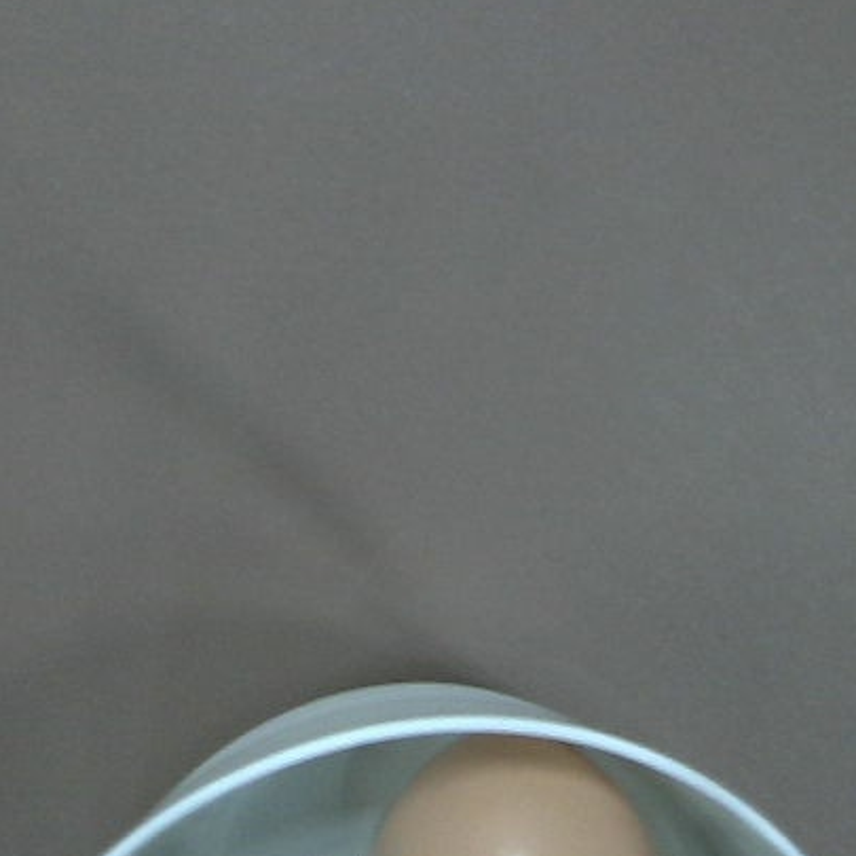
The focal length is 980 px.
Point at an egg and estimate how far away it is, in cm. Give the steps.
Location: (510, 827)
Endpoints: (392, 811), (635, 811)
Apparent size = 635 - 392 = 243 px
Actual size ≈ 3.5 cm
Distance = focal length * actual size / apparent size = 980 * 3.5 / 243 = 14.1 cm
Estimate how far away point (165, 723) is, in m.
0.155
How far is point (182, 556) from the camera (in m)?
0.154
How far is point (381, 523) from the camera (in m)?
0.158
